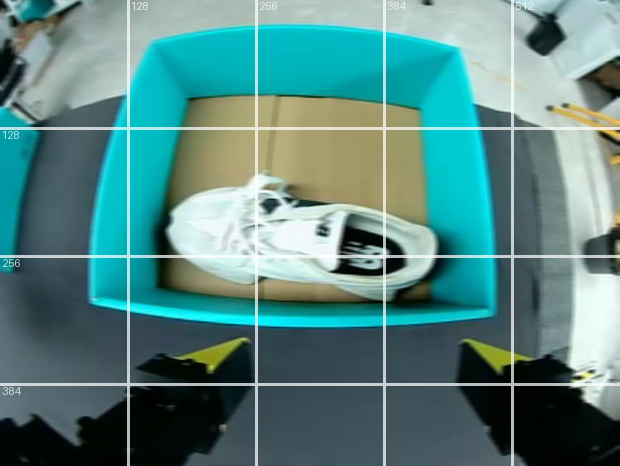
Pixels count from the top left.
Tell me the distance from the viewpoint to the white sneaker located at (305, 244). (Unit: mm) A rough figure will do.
246
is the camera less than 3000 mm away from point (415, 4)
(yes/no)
yes
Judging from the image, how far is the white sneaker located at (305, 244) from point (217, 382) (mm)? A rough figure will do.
172
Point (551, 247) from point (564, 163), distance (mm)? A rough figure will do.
1456
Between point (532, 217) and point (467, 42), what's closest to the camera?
point (532, 217)
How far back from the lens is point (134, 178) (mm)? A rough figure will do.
282
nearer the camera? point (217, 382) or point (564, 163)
point (217, 382)
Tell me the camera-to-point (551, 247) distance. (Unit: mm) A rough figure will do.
355
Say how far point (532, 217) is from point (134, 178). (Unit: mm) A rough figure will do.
562
